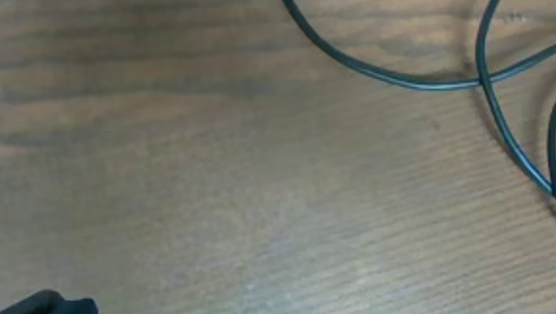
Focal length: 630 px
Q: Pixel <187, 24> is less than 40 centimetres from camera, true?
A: yes
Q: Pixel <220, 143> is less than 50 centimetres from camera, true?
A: yes
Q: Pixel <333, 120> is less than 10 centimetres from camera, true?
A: no
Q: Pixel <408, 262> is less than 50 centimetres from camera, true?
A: yes
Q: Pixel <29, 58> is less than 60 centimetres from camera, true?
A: yes
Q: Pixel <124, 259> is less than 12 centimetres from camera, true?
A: no
